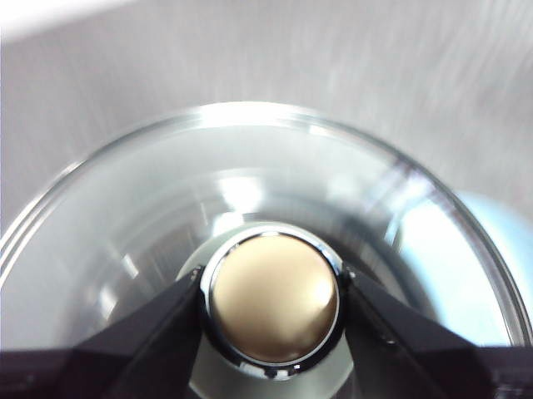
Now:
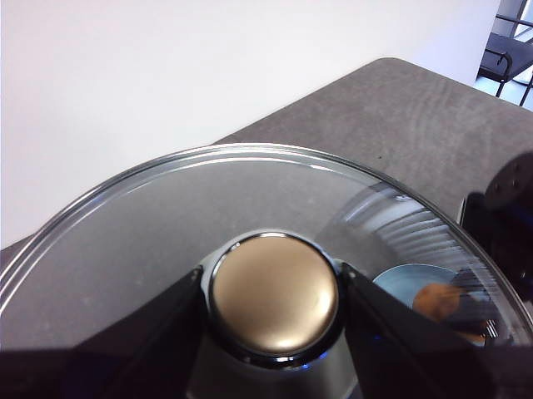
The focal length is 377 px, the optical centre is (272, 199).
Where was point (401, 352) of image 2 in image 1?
on the gripper
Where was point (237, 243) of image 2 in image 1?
moved
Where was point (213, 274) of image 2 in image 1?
moved
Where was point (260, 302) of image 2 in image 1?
moved
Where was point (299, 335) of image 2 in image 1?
moved
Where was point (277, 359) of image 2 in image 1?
moved
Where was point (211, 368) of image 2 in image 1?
moved
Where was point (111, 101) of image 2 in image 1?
out of view
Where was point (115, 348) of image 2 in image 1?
on the gripper
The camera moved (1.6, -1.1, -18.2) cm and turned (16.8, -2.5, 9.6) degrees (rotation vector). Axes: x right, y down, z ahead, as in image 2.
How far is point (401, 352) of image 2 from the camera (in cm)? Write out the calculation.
In image 1: it moves with the camera, so can't triangulate
Depth ≈ 8.1 cm
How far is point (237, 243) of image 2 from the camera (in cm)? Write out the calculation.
In image 1: it moved, so can't triangulate
Depth ≈ 11.8 cm
